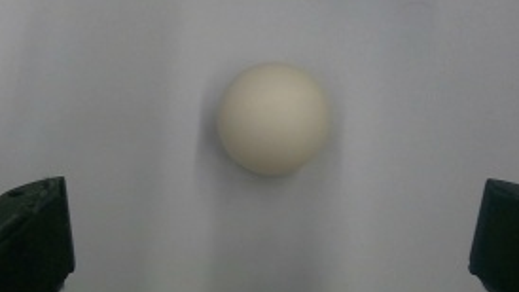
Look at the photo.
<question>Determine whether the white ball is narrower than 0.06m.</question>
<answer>Yes</answer>
